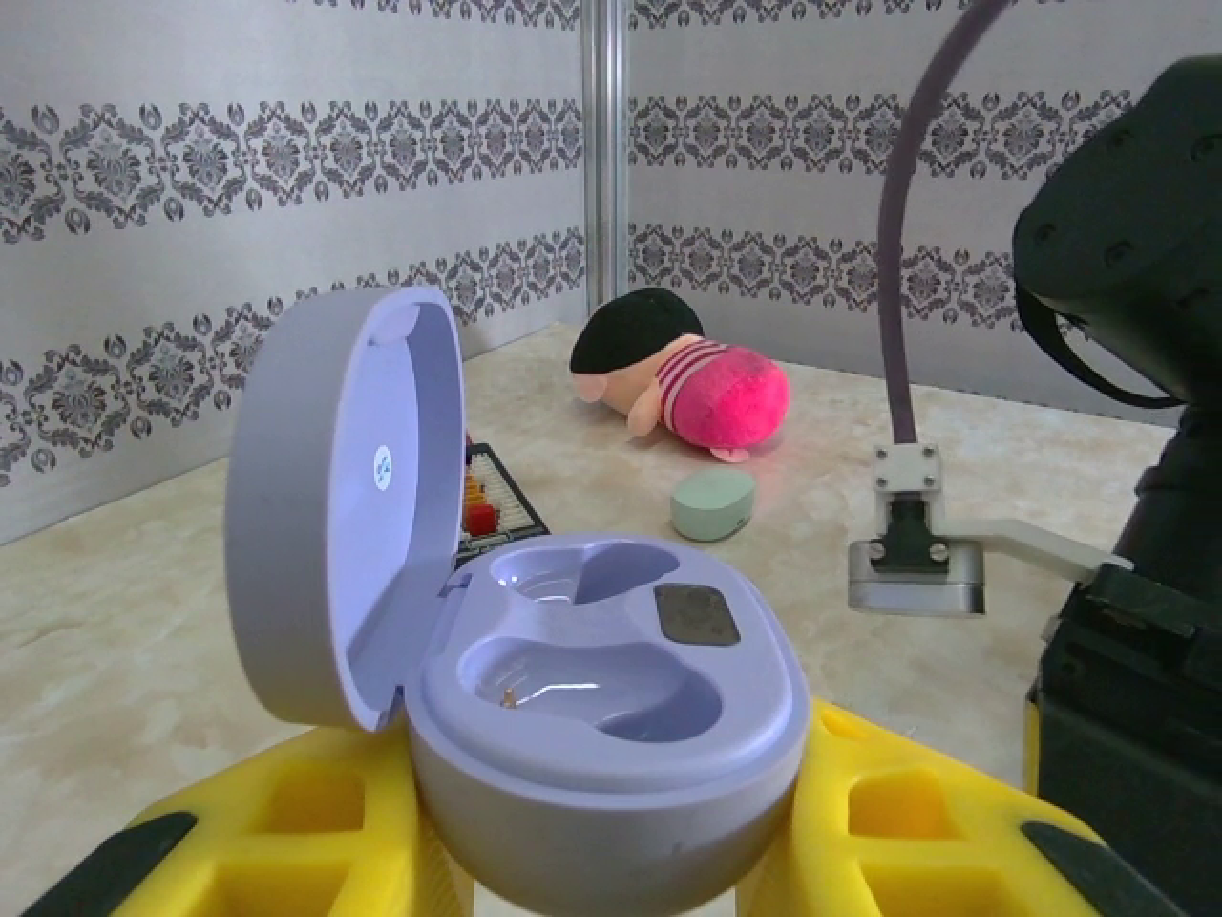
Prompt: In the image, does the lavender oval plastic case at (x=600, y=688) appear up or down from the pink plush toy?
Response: down

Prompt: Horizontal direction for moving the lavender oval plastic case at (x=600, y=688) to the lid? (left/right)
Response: left

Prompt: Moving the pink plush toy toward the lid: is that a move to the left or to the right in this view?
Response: left

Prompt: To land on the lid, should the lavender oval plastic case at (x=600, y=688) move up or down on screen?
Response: up

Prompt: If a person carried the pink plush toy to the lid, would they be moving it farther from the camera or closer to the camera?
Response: closer

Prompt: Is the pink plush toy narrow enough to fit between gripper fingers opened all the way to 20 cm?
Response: Yes

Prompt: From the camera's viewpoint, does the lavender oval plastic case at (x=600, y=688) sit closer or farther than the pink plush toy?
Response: closer

